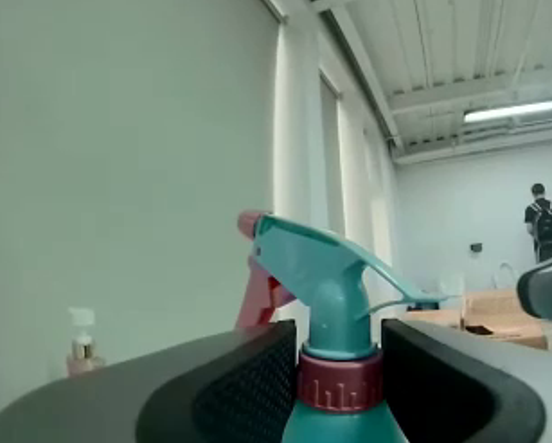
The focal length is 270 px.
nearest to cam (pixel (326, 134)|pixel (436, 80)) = pixel (326, 134)
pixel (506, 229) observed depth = 304 cm
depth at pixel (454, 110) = 290 cm
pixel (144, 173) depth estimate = 76 cm
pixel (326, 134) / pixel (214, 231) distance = 138 cm
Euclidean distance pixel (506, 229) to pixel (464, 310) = 227 cm
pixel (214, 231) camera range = 98 cm
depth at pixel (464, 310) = 179 cm
